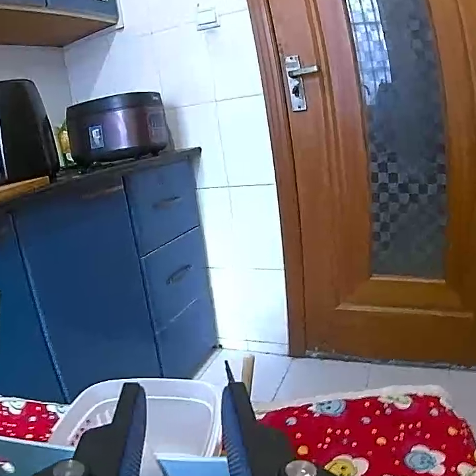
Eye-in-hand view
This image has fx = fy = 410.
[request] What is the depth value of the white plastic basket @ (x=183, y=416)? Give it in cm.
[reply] 34.8
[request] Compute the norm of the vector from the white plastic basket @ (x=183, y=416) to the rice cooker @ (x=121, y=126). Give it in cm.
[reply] 98.5
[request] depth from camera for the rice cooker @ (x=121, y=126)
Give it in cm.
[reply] 111.1
